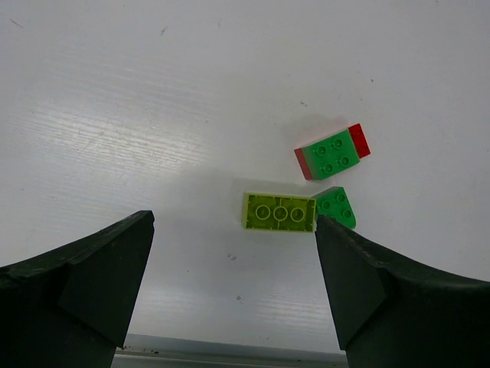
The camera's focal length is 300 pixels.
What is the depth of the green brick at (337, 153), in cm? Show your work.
Real size ≈ 4.4 cm
Edge pixels: (308, 165), (354, 146)
Apparent size = √((354 - 308)² + (165 - 146)²) = 50 px
Distance from the camera = focal length · real size / apparent size = 300 · 4.4 / 50 = 26.4 cm
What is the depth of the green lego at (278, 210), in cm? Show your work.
Real size ≈ 3.1 cm
Edge pixels: (277, 230), (280, 195)
Apparent size = √((280 - 277)² + (230 - 195)²) = 35 px
Distance from the camera = focal length · real size / apparent size = 300 · 3.1 / 35 = 26.6 cm
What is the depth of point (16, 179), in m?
0.247
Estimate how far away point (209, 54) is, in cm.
27.1
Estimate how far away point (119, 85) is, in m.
0.258
